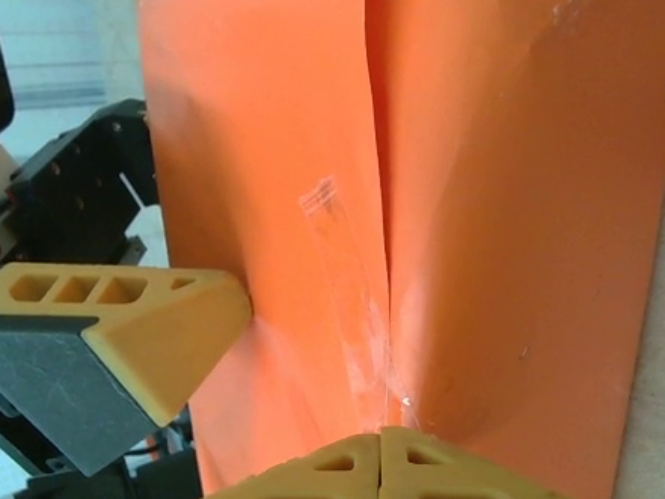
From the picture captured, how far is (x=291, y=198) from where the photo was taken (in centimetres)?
12.0

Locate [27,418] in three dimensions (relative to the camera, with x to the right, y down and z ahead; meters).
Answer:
(-0.078, 0.044, 0.160)

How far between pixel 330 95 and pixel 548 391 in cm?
7.2

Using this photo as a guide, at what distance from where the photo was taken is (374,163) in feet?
0.296

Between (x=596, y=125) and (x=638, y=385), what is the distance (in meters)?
0.073

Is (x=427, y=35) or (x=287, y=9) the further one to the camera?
(x=287, y=9)

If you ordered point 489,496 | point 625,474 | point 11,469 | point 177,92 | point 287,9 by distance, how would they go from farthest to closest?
1. point 11,469
2. point 177,92
3. point 625,474
4. point 287,9
5. point 489,496

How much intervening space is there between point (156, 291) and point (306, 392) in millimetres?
47

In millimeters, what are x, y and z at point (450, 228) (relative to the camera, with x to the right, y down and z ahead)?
(18, -3, 88)

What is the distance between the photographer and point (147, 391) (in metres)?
0.151

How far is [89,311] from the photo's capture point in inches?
5.85

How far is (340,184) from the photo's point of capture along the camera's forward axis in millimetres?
101

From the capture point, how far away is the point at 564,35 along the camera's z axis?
83 mm

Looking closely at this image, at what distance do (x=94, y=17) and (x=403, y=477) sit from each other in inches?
27.59

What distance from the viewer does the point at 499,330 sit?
101mm

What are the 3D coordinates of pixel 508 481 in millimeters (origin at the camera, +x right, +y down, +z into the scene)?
(22, 29, 73)

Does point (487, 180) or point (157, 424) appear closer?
point (487, 180)

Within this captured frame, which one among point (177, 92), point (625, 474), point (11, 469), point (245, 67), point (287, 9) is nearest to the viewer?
point (287, 9)

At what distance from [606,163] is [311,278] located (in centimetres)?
6.0

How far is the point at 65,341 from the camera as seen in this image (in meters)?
0.143

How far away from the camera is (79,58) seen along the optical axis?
0.668 m

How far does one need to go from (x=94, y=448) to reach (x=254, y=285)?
0.063m

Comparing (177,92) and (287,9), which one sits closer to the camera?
(287,9)
